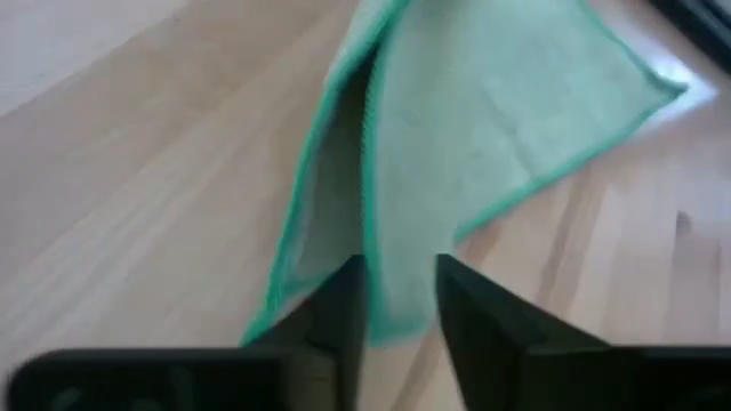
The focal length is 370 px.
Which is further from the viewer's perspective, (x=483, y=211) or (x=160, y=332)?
(x=483, y=211)

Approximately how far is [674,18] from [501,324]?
19.78 inches

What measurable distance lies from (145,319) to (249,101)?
104 mm

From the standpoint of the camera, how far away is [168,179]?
0.15 m

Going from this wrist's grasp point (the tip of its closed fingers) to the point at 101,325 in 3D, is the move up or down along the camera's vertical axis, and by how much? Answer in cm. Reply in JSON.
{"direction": "down", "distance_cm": 2.0}

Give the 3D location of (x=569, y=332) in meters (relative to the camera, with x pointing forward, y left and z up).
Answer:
(0.062, -0.034, -0.021)

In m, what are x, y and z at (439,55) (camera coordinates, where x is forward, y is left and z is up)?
(0.227, -0.044, 0.095)

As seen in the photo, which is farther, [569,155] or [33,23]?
[569,155]

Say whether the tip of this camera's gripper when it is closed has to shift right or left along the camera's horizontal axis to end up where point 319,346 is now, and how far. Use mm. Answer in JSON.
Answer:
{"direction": "left", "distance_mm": 18}

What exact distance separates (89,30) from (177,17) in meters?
0.04

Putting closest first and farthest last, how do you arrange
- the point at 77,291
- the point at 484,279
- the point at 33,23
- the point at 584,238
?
the point at 484,279 < the point at 77,291 < the point at 33,23 < the point at 584,238

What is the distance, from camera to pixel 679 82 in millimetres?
355

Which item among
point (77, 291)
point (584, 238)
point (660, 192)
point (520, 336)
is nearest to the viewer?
point (520, 336)

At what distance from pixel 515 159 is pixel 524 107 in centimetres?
4.5

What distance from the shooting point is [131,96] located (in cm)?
15.5

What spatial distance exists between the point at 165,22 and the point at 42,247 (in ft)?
0.37

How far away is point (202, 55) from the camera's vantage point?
17.4 cm

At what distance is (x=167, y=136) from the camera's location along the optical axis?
0.15 m

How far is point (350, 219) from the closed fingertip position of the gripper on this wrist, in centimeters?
6.3

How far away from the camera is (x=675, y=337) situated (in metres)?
0.23

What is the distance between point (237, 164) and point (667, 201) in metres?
0.31

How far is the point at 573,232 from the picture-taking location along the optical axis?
0.23 meters

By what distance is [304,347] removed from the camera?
57 millimetres

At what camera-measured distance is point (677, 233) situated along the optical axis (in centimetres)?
26.9

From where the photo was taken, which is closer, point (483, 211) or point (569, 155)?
point (483, 211)

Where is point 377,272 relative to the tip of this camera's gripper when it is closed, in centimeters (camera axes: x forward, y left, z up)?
(5.6, 0.6, -0.9)

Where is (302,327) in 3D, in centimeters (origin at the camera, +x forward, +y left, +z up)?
(6.4, 1.2, -2.0)
